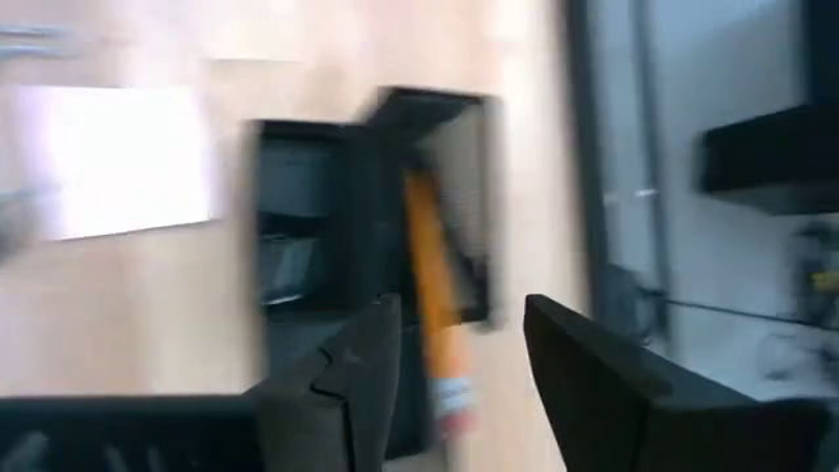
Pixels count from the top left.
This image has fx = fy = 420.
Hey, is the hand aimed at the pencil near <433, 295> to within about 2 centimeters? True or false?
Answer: False
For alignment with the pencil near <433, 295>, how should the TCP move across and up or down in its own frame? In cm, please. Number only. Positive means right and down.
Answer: [-0.6, 3.6]
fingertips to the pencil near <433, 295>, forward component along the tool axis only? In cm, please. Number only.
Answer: 7.3
